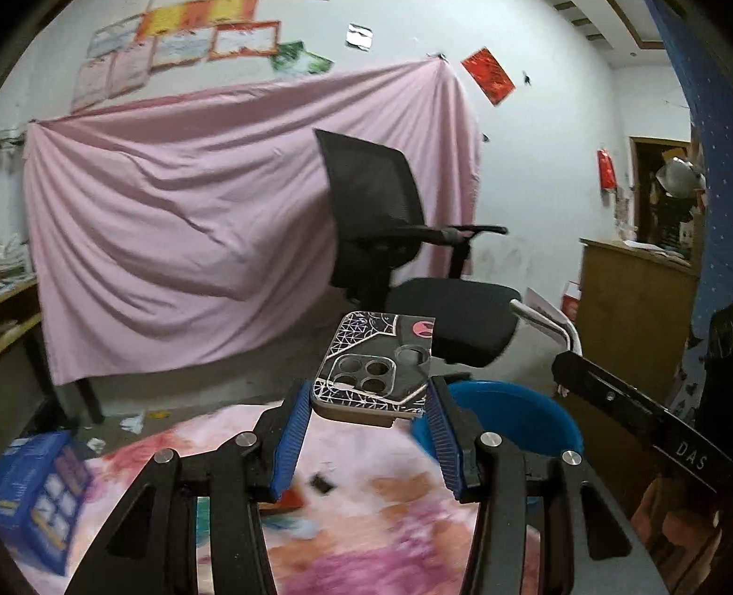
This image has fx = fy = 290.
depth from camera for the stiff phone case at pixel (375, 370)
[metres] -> 0.116 m
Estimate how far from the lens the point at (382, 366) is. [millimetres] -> 117 mm
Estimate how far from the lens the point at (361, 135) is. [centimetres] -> 100.5 cm
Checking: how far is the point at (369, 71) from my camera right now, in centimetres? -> 91.5 cm
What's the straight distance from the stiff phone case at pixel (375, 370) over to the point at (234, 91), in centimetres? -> 106.6 cm
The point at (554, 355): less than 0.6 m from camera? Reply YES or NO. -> NO
